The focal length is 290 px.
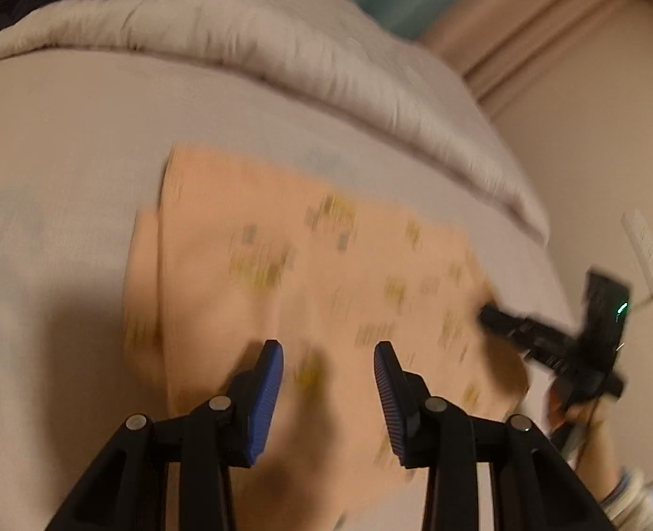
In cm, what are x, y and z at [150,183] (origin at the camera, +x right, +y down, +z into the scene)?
(-10.8, -5.2, 15.2)

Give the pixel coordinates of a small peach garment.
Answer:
[312, 274]

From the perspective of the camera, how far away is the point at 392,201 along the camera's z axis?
0.955 ft

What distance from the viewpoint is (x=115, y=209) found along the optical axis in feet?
0.434

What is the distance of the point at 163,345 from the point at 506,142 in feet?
5.010

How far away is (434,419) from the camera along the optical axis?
69 millimetres

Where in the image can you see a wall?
(591, 132)

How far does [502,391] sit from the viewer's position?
21.5 cm

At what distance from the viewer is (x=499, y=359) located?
0.766 ft

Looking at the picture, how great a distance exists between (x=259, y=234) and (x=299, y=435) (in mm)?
113

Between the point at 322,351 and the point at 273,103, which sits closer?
the point at 322,351

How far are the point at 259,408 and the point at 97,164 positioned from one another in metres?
0.173

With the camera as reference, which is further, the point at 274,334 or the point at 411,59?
the point at 411,59

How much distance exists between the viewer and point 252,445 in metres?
0.065

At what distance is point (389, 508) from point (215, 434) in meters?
0.140

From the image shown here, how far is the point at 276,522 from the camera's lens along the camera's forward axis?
0.095m

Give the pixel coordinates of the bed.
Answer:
[48, 156]

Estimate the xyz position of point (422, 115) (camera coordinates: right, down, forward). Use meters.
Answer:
(0.128, -0.203, 0.345)

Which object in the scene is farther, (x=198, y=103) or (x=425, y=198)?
(x=425, y=198)

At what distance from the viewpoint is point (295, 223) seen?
0.191 meters
